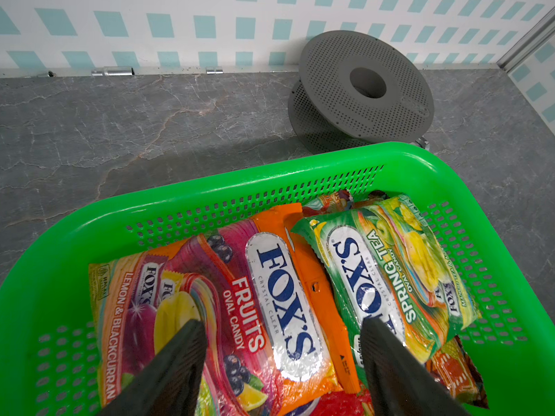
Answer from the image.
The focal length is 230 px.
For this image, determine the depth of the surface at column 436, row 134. 39.3 centimeters
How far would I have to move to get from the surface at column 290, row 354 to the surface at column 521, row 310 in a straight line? 20.7 centimeters
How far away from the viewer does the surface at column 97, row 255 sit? 17.3 centimeters
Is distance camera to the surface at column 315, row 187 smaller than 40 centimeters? Yes
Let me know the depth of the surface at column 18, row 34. 29.2 centimeters
